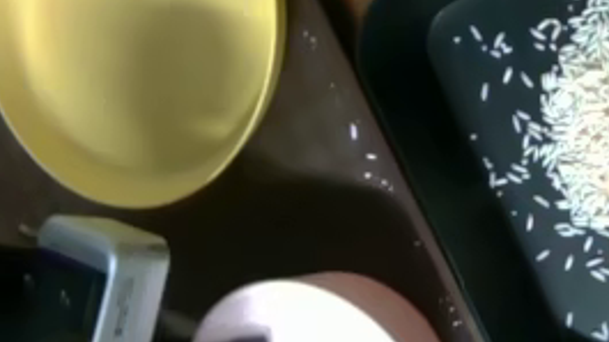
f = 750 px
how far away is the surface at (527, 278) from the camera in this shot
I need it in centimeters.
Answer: Estimated at 29.1 centimeters.
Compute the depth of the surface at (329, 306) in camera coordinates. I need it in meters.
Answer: About 0.314 meters from the camera.
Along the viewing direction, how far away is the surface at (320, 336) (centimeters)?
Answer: The camera is 33.0 centimeters from the surface at (320, 336).
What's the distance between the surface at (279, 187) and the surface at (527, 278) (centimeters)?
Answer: Just about 12.2 centimeters.
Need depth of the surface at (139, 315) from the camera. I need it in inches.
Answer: Depth: 10.7 inches.
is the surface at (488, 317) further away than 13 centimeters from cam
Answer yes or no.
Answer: yes
